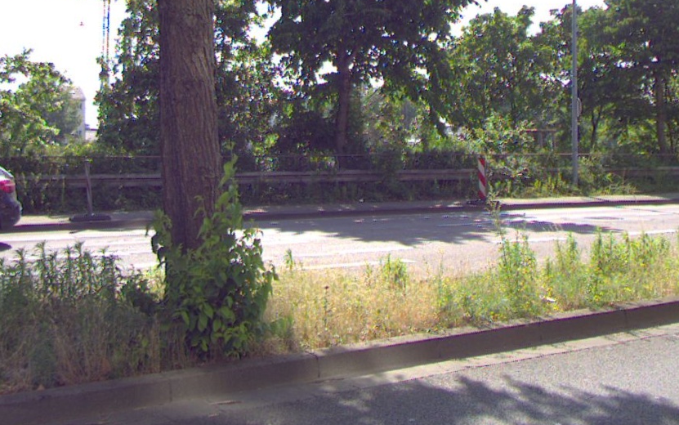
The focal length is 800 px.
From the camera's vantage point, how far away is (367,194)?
68.1 ft

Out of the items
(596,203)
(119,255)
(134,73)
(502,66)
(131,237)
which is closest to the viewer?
(119,255)

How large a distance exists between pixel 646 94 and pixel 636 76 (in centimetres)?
407

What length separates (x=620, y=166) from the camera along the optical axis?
2858 centimetres

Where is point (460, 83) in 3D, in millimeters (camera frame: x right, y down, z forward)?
(4657, -4848, 31731)

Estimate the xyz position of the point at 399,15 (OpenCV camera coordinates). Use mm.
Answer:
(1631, -5136, 21743)

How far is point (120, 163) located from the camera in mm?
18967

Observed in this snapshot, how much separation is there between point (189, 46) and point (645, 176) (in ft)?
81.4

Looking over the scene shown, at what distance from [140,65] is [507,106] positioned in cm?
1729

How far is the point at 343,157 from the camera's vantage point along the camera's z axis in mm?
23013

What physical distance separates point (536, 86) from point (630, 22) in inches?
163

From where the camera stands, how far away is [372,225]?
1367 cm

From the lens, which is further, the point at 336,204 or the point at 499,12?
the point at 499,12

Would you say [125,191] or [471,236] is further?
[125,191]

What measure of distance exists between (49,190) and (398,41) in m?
15.5

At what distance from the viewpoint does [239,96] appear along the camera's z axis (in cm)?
2149

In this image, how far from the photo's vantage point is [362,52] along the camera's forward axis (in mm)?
24559

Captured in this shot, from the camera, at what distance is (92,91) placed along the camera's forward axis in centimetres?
2457

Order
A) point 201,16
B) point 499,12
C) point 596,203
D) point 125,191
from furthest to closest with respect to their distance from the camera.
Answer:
point 499,12 → point 596,203 → point 125,191 → point 201,16

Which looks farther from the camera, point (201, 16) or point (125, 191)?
point (125, 191)

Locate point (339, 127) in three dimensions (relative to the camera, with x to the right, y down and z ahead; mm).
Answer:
(-28, -2481, 24225)

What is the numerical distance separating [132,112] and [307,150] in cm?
505

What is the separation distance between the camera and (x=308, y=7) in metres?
21.6
